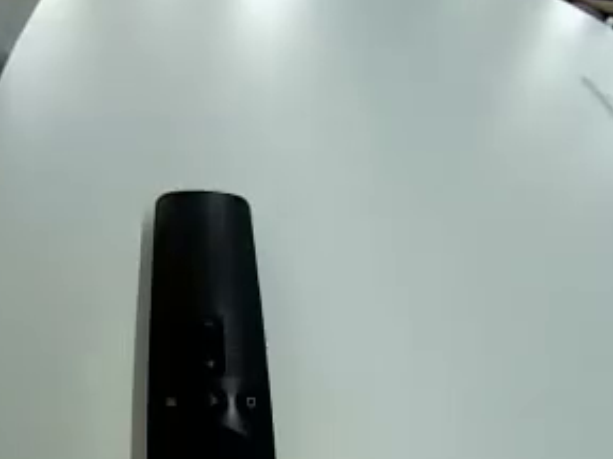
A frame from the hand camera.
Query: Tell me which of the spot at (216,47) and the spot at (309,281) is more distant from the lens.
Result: The spot at (216,47)
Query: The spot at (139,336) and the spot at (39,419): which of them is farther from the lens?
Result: The spot at (139,336)
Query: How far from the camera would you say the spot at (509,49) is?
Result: ~415 mm
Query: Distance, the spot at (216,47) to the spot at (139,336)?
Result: ~208 mm
